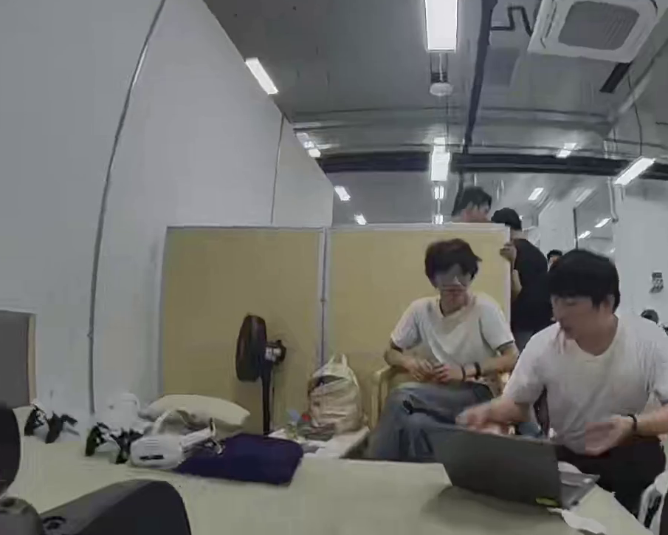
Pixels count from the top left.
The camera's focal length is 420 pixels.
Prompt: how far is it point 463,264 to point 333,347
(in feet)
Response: The distance from point 463,264 to point 333,347 is 3.1 ft.

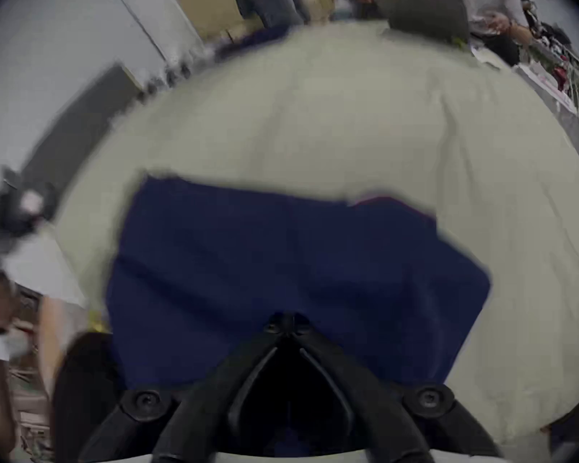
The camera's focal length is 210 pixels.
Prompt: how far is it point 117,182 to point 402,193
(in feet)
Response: The distance from point 117,182 to point 402,193 is 1.7 ft.

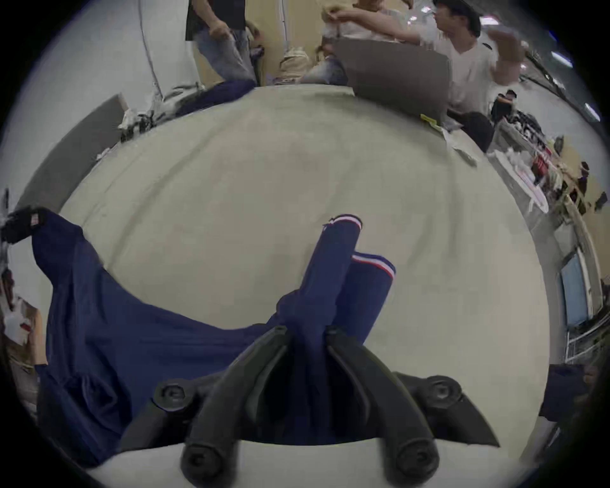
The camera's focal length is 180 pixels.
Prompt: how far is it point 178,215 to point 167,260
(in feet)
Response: The distance from point 178,215 to point 167,260 is 0.2 ft.

